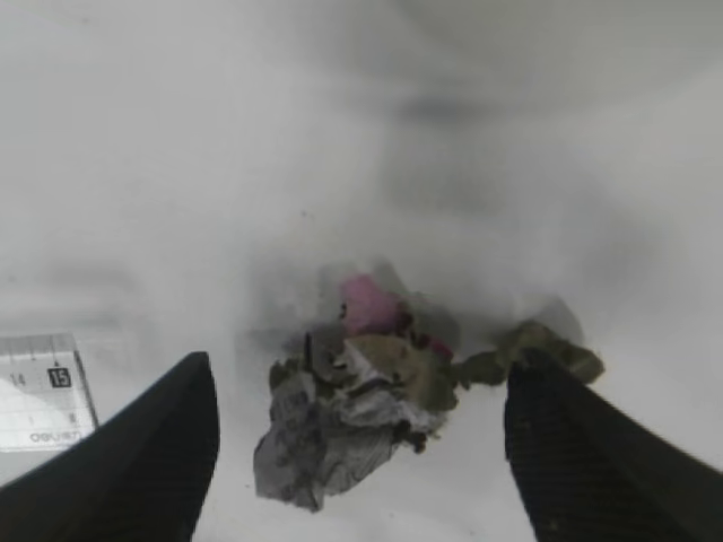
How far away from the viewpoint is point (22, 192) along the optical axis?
4.80 inches

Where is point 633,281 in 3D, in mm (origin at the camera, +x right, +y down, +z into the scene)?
(58, 7, 119)

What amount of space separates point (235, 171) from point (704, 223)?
9.7cm

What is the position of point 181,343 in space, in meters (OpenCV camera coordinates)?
(-0.043, 0.022, 0.132)

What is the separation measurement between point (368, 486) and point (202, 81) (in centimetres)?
10.4

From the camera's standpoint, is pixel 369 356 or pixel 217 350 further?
pixel 217 350

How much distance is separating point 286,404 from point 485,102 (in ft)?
0.252

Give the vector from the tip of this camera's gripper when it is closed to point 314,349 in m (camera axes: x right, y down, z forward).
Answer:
(-0.009, -0.005, -0.008)

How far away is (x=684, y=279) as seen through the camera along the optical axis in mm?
118

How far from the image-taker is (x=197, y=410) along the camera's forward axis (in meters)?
0.104

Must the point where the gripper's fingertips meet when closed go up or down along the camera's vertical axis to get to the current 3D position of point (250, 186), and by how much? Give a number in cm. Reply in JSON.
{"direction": "up", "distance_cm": 3.9}

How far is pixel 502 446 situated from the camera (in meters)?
0.135

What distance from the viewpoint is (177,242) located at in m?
0.123

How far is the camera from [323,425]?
0.120 m

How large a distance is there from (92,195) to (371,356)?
0.070 metres

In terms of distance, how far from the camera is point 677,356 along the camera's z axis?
12.4 cm

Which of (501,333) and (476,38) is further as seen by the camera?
(501,333)

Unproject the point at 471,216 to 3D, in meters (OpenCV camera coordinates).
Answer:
(0.023, -0.007, 0.117)

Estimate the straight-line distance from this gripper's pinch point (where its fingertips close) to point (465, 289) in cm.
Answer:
2.9

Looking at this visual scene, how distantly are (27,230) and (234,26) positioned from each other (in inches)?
2.59

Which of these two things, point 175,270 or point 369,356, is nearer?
point 369,356

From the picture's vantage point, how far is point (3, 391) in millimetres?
128

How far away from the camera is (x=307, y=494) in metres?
0.118

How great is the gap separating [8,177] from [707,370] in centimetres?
16.0

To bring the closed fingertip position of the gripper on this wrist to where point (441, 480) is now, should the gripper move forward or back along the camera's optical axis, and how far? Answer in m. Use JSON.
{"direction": "forward", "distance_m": 0.019}
